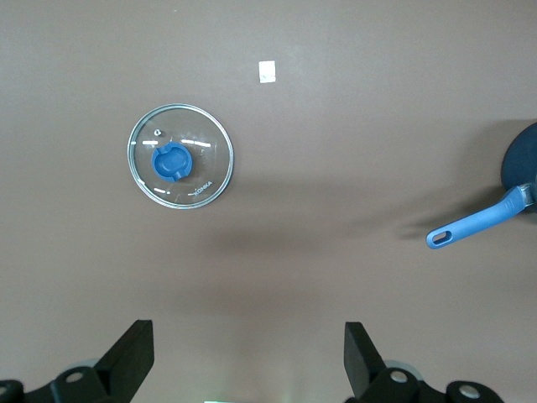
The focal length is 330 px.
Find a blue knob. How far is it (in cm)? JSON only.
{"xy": [172, 159], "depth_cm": 49.0}
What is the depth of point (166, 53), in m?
0.496
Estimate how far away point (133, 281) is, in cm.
59.4
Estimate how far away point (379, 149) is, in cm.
53.3
